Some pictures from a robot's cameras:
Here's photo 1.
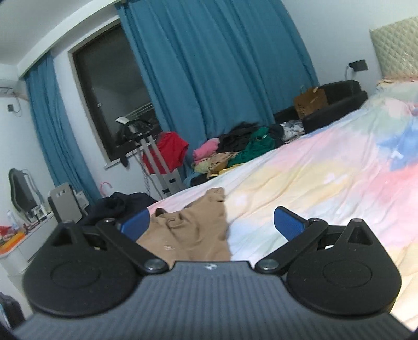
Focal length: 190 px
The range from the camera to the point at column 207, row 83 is 1.64m.
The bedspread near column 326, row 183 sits 0.45m from the camera.
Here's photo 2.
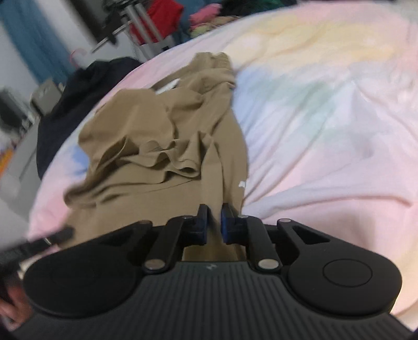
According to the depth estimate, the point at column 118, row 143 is 0.20m from the camera.
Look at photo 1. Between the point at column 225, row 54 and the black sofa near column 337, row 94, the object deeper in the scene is the point at column 225, row 54.
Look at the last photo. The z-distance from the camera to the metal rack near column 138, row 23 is 0.82m.
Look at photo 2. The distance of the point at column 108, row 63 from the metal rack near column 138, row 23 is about 0.55m.
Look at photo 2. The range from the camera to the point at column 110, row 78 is 0.51m.
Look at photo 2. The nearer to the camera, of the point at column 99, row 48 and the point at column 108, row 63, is the point at column 108, row 63.
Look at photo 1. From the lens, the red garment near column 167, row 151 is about 1.40m away.
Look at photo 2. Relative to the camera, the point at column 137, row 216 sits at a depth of 0.17m.
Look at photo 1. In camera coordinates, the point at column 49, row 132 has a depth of 1.53m.
